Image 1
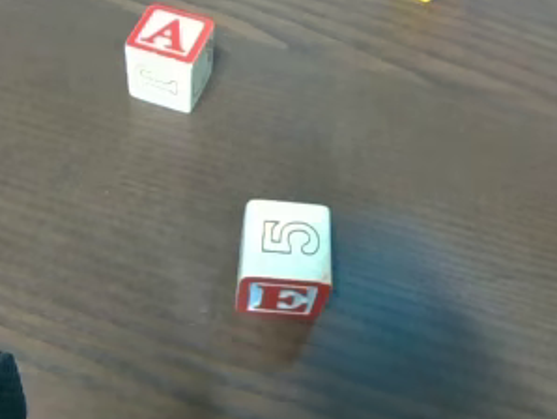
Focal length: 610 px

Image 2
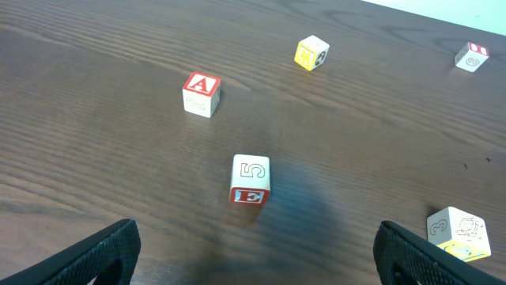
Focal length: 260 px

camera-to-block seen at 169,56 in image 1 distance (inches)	10
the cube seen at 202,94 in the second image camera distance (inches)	10
